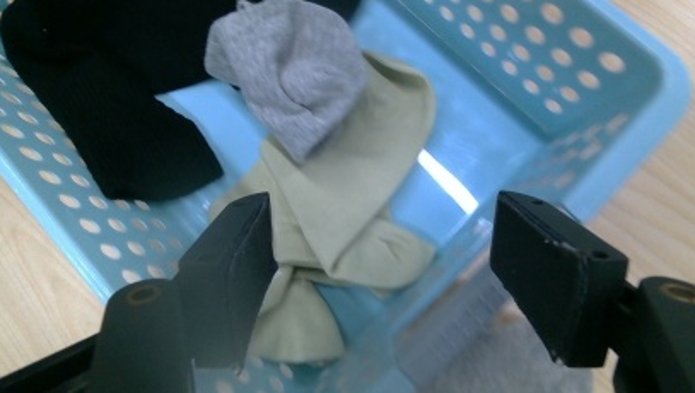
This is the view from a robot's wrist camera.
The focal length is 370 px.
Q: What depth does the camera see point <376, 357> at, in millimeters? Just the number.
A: 147
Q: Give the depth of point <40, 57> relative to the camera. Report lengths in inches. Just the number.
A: 8.3
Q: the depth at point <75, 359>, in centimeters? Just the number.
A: 6.0
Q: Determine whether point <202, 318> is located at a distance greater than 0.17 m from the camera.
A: Nope.
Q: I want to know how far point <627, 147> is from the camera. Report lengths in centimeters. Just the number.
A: 12.6
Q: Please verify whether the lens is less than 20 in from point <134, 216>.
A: Yep.
